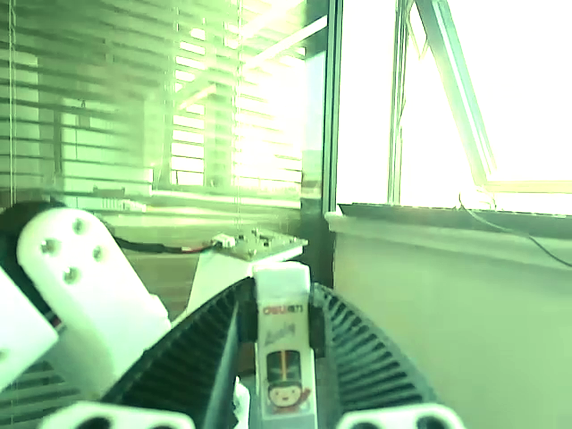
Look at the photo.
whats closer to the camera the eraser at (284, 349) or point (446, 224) That's the eraser at (284, 349).
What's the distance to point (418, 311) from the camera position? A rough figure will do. That's 23 in.
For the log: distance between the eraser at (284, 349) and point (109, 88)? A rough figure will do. Looks like 23 in.
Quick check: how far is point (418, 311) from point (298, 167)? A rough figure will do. The distance is about 14 in.
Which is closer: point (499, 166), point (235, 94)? Point (235, 94) is the nearer one.
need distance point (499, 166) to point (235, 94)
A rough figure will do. Around 23 in, point to point.
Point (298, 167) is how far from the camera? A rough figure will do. Around 30 in.
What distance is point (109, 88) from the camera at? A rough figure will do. Depth: 23 in.
